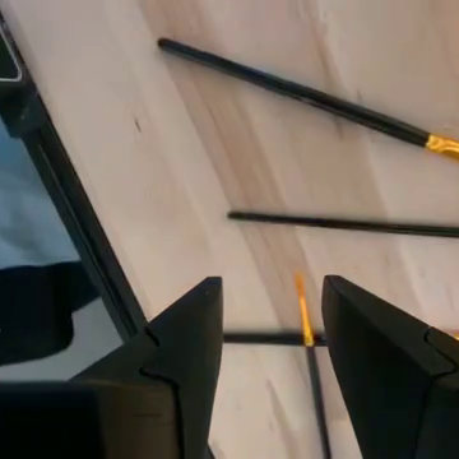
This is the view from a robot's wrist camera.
(1) If the arm adds an item to the left end of the row formed by the fan brush at (411, 230) and the black frame rail at (79, 217), which one does it go next to, the black frame rail at (79, 217) or the fan brush at (411, 230)?
Solution: The black frame rail.
(2) Which way should the wrist camera pan, left or right, to push the fan brush at (411, 230) out of the image soonest?
Solution: Left.
